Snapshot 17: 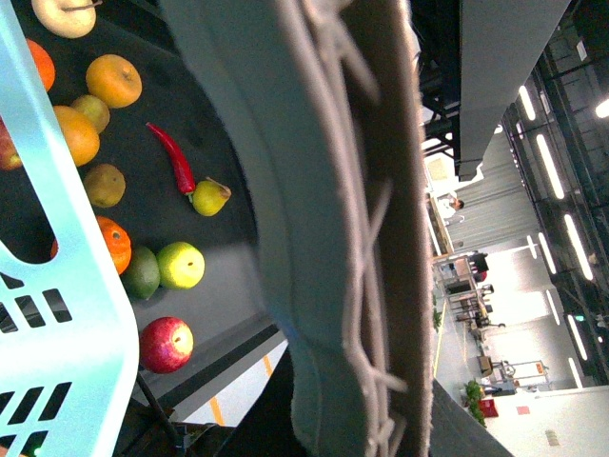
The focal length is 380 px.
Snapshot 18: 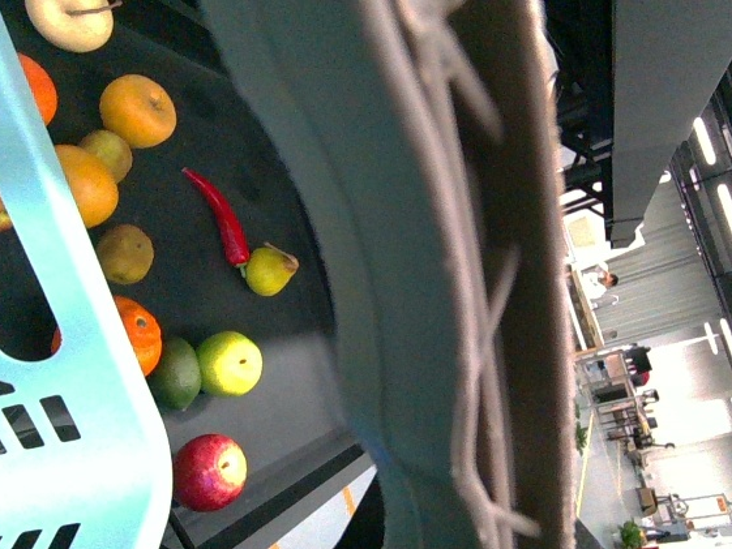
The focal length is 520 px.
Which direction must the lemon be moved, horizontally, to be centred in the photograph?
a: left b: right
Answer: b
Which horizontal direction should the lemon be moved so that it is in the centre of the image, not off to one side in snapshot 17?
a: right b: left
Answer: a
